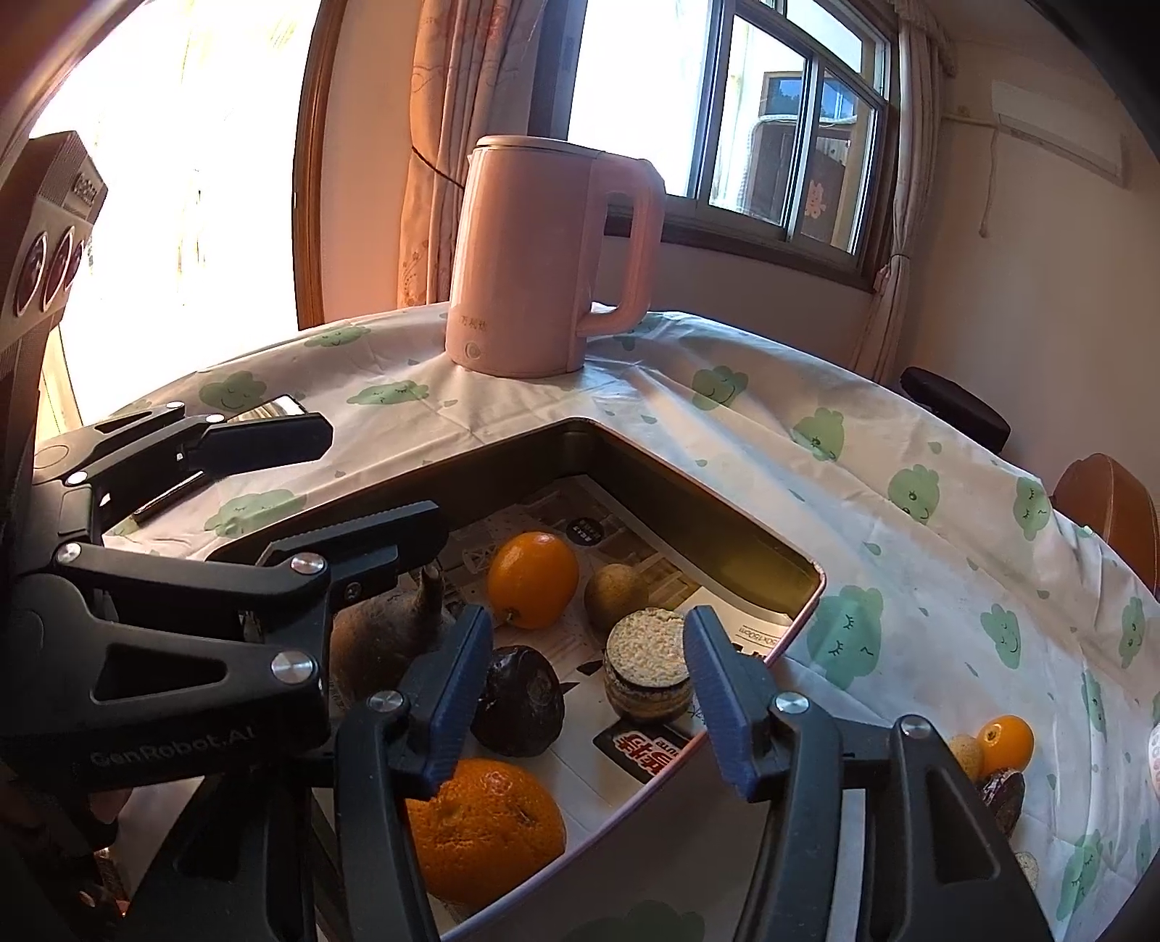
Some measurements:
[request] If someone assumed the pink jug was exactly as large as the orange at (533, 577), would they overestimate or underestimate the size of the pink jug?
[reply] underestimate
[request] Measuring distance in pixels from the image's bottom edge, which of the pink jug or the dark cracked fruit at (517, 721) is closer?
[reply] the dark cracked fruit
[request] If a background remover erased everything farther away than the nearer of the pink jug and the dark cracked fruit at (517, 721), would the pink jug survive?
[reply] no
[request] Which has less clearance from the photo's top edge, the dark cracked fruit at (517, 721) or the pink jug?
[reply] the pink jug
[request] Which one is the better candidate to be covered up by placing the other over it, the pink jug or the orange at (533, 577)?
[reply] the orange
